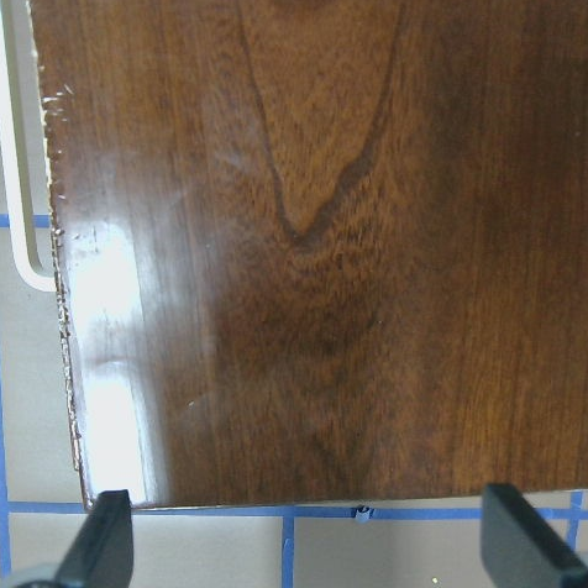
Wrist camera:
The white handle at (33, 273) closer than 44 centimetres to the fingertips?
yes
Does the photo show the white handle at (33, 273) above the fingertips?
yes
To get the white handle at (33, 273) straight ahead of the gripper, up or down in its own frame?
up
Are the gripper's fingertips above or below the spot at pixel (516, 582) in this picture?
above
